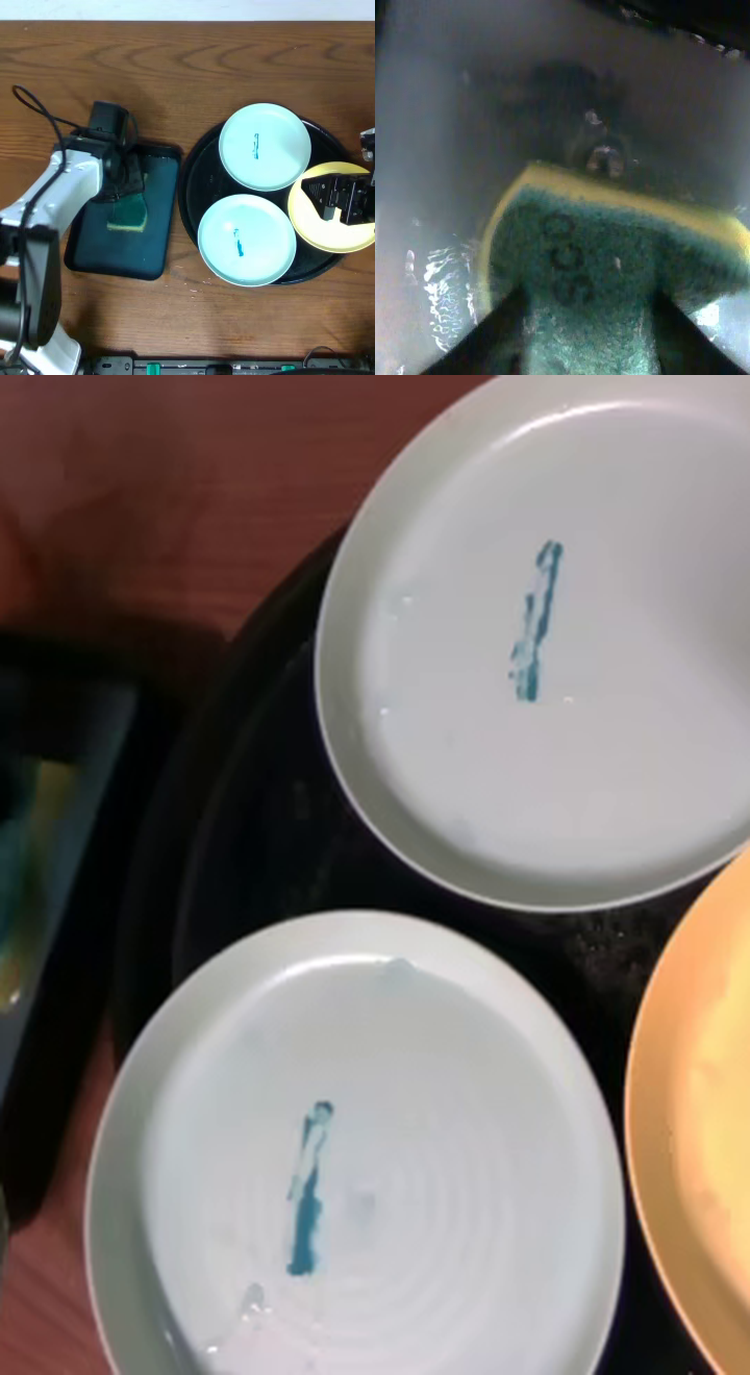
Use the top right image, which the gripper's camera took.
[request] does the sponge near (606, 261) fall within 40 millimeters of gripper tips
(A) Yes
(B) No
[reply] A
